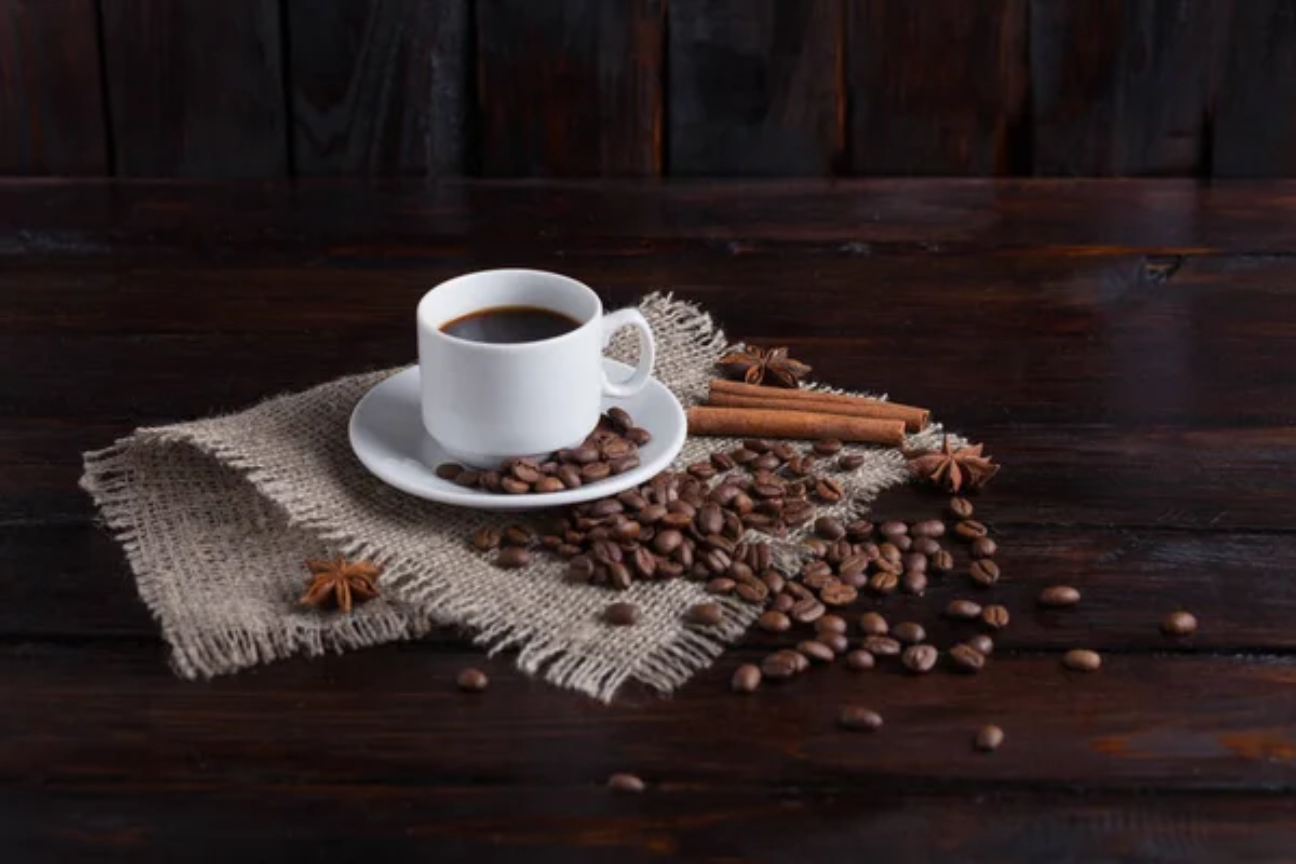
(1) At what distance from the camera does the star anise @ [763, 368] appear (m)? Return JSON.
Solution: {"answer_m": 1.171}
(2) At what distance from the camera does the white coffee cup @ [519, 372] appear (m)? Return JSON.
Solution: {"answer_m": 1.047}
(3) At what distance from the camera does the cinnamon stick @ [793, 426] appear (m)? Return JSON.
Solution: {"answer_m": 1.116}
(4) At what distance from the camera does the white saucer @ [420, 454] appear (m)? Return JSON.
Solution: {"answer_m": 1.074}
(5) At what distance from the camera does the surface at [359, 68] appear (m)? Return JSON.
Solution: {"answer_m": 1.477}
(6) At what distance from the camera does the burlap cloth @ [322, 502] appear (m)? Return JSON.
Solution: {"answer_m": 1.046}
